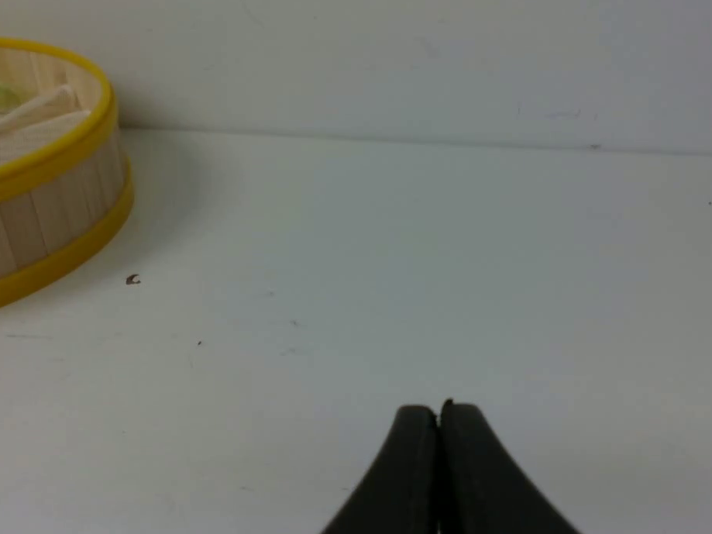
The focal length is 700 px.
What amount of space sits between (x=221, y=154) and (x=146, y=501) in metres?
0.32

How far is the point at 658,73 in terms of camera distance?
51.8 cm

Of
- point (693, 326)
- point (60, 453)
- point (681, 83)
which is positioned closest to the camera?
point (60, 453)

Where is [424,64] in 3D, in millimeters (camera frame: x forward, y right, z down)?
(538, 52, -155)

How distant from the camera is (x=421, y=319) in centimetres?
38.6

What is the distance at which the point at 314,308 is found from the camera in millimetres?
395

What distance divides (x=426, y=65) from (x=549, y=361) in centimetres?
27.5

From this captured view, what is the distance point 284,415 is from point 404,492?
25.0 cm

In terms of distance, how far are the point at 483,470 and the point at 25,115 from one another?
51.7 centimetres

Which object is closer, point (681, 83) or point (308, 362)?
point (308, 362)

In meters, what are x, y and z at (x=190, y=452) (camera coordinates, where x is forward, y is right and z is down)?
(0.313, -0.071, 0.081)

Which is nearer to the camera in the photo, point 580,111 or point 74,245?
point 74,245

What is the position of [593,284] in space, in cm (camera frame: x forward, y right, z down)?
(41.3, 14.3, 1.0)

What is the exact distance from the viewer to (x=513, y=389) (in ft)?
1.12

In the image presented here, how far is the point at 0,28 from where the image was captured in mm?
566

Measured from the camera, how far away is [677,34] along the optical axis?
49.9 centimetres

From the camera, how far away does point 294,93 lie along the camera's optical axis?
22.31 inches

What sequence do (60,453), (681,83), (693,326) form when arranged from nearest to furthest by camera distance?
(60,453)
(693,326)
(681,83)

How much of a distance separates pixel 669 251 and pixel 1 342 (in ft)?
1.28

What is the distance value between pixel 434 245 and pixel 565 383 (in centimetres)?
13.8

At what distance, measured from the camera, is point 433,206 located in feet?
1.61

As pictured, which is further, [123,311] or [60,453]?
[123,311]

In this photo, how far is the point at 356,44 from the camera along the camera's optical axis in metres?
0.54
